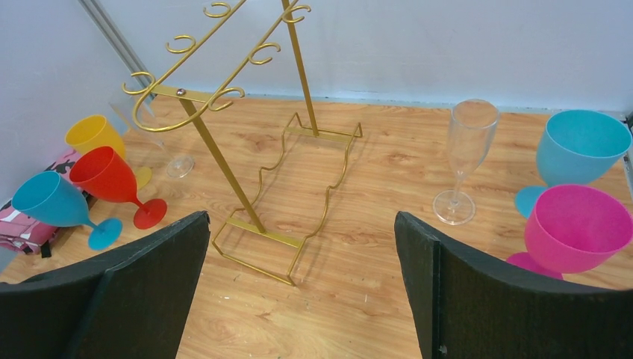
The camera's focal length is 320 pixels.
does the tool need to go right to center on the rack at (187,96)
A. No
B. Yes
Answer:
A. No
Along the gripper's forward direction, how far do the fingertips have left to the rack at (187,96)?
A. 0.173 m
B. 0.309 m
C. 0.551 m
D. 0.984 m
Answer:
A. 0.173 m
